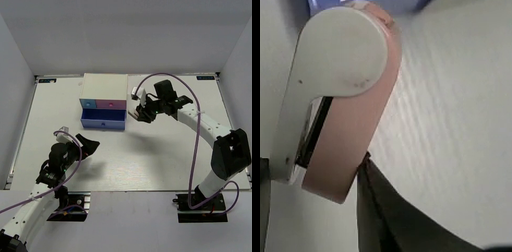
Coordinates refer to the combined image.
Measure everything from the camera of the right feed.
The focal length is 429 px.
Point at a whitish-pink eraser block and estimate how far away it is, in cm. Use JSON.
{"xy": [338, 98], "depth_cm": 13.0}
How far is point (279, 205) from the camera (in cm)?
29.2
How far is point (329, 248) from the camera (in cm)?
29.3
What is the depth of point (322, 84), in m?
0.13
